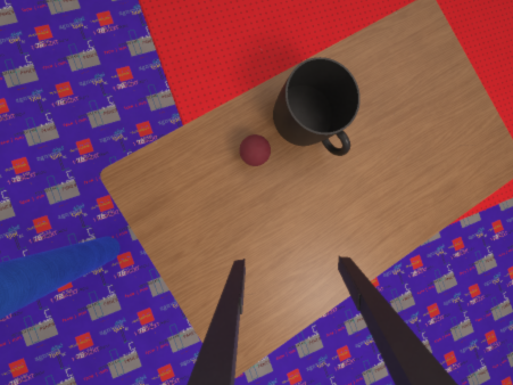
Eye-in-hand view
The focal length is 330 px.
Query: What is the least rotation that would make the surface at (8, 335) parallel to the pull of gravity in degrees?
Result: 90
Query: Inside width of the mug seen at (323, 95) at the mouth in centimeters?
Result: 8
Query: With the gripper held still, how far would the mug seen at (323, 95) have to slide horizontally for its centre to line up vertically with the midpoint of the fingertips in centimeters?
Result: 18
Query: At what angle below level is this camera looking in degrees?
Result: 80
